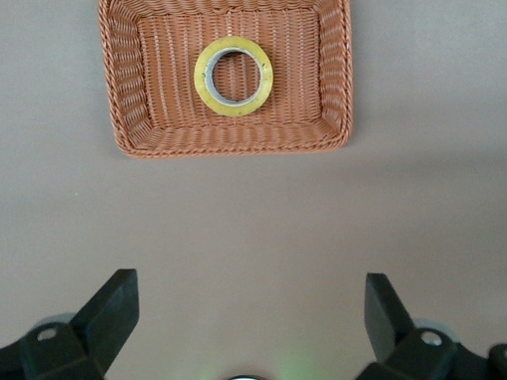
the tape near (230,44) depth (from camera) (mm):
547
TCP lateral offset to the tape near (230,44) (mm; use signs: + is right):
-56
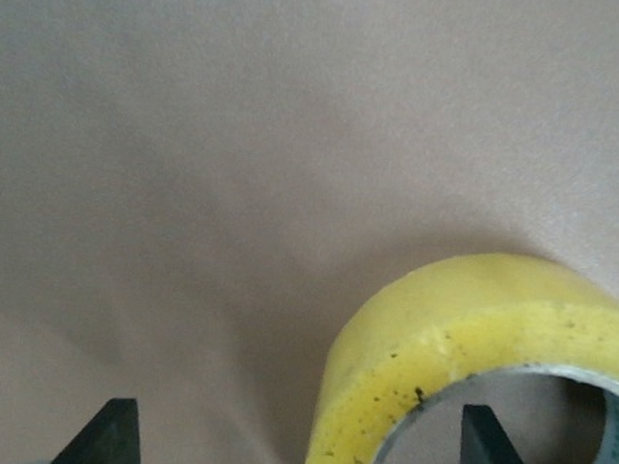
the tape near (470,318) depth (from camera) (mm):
117
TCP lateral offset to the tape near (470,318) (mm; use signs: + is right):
+39
